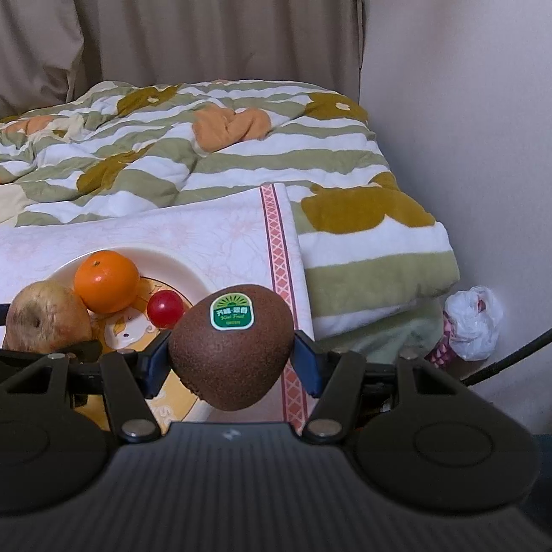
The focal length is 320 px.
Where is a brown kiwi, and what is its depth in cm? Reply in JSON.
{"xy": [230, 346], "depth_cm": 11.4}
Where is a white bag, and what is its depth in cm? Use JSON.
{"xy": [474, 316], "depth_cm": 51.3}
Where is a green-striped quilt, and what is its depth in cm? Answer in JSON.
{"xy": [163, 140], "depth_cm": 74.6}
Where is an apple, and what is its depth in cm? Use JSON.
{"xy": [46, 317], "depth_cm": 20.3}
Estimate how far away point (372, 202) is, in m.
0.47
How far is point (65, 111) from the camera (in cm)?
101.8
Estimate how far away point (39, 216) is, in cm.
67.4
